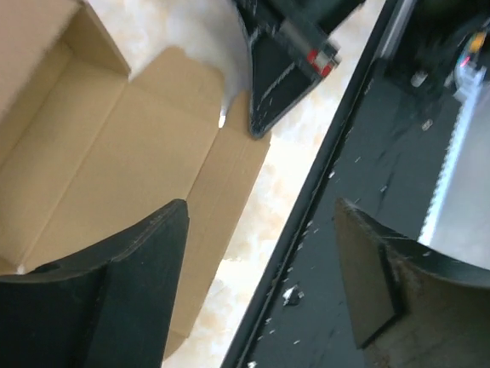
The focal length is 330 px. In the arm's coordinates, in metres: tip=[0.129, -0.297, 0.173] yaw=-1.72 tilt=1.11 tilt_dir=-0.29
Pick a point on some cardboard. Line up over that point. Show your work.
Cardboard: at (87, 150)
Going straight down, the gripper lands at: (215, 222)
Error right in the picture ≈ -0.110 m
Error up in the picture ≈ 0.059 m
Picture right, in the arm's axes = (cos(yaw), sin(yaw)) = (cos(-1.72), sin(-1.72)) = (-0.149, -0.989)
Picture up, in the arm's axes = (-sin(yaw), cos(yaw)) = (0.989, -0.149)
Move = error right × picture right + error up × picture up = -0.110 × (-0.149, -0.989) + 0.059 × (0.989, -0.149) = (0.075, 0.100) m
New position = tip + move = (0.129, -0.297) + (0.075, 0.100) = (0.204, -0.197) m
Length of the move = √(0.075² + 0.100²) = 0.125 m
Already lined up (within 0.02 m)? 0.125 ≥ 0.02, so no
